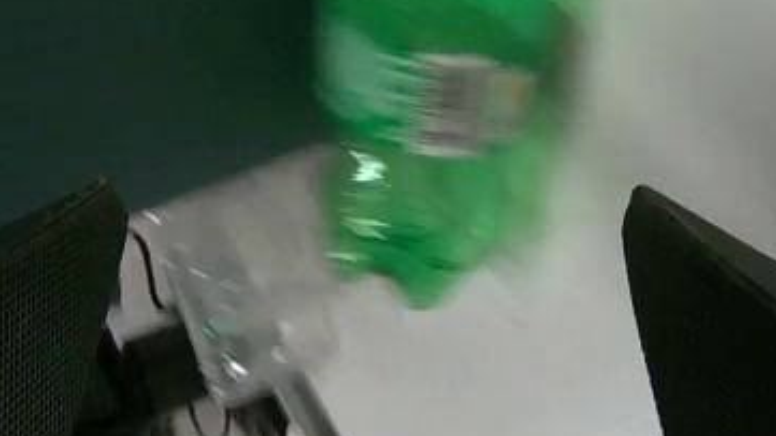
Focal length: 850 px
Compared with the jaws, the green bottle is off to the right.
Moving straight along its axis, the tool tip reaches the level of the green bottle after 2.8 in.
